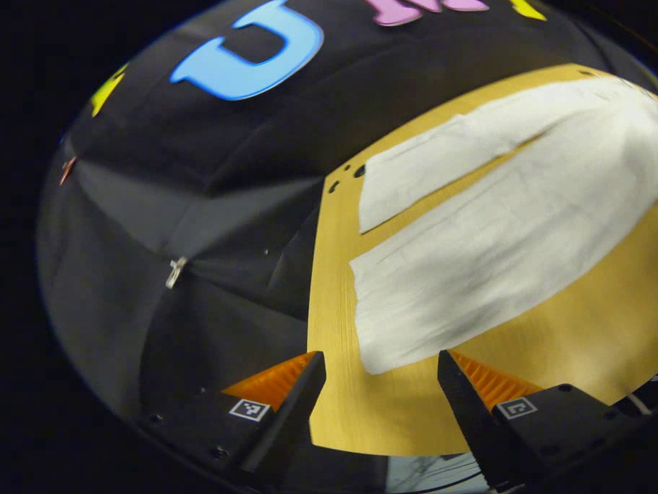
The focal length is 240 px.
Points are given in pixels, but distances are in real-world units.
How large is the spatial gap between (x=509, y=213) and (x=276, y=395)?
0.967 ft

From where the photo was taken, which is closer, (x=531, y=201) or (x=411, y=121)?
(x=531, y=201)

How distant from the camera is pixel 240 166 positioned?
57.5 centimetres

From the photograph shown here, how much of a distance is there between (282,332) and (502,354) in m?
0.707

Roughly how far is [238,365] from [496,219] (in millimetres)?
802

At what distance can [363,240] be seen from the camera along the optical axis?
0.386 meters

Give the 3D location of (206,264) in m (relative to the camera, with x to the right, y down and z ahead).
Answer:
(-0.392, 0.059, 0.661)

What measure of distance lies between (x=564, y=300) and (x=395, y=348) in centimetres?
18.6

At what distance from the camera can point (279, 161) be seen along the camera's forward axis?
1.938ft

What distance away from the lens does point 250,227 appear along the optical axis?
0.689 meters

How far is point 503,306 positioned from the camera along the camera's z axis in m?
0.162

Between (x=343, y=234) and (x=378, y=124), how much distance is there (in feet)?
1.180

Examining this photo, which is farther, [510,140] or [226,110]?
[226,110]

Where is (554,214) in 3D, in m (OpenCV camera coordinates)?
(0.237, -0.044, 0.158)

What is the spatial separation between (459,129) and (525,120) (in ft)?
0.485

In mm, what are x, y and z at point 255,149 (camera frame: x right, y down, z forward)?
(-204, -283, 540)

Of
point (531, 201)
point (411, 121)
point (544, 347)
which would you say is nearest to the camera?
point (544, 347)

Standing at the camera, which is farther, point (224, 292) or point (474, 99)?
point (224, 292)

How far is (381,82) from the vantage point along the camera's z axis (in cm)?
39.9

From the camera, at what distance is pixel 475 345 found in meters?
0.165

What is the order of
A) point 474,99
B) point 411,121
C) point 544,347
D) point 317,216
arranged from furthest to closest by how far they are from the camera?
1. point 317,216
2. point 411,121
3. point 474,99
4. point 544,347

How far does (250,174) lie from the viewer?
608mm

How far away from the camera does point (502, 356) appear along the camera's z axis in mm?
140
